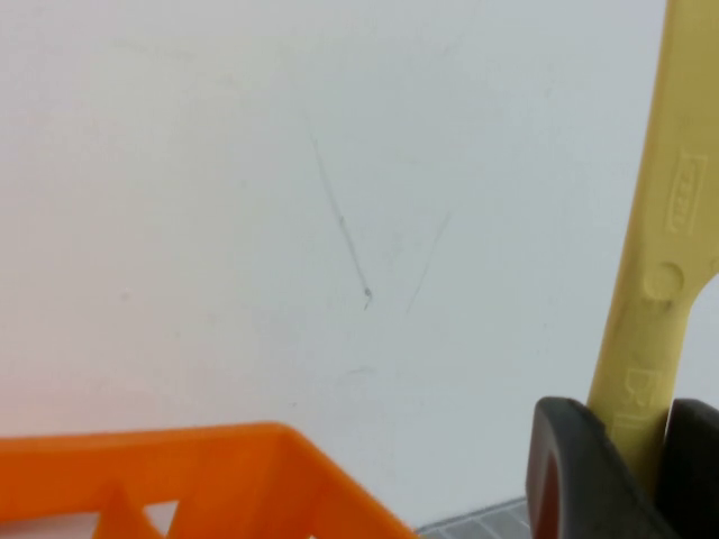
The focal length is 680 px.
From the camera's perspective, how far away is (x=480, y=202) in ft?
1.294

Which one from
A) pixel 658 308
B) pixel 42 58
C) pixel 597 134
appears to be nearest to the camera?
pixel 658 308

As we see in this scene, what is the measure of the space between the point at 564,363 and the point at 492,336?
0.109 meters

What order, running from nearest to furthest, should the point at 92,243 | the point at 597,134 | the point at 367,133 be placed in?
1. the point at 92,243
2. the point at 367,133
3. the point at 597,134

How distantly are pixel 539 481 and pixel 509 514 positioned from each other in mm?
501

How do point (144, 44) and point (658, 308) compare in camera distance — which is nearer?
point (658, 308)

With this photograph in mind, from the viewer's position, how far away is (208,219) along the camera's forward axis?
278mm

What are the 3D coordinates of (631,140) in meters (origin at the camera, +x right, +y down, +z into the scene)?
(0.191, -0.096, 0.474)

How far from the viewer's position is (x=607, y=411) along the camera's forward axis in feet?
0.366

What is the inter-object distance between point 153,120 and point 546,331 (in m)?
0.347

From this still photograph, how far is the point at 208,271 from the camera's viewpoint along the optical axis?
0.945ft

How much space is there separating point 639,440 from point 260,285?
22.2 centimetres

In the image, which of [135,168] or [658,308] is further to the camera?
[135,168]

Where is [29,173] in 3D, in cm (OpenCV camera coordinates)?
(-10.8, -3.5, 22.6)

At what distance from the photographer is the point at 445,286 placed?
1.330 ft

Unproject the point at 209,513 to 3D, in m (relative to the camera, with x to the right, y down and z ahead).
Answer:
(-0.058, 0.093, 0.271)

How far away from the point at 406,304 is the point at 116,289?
17.4 centimetres

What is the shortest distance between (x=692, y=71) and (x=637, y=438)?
0.188 feet

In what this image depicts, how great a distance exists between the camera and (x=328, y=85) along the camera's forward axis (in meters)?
0.294

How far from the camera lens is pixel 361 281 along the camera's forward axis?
35.4 centimetres

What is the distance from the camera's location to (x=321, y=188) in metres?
0.312

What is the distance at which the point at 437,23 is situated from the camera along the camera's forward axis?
32.2 centimetres

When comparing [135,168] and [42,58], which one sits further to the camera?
[135,168]
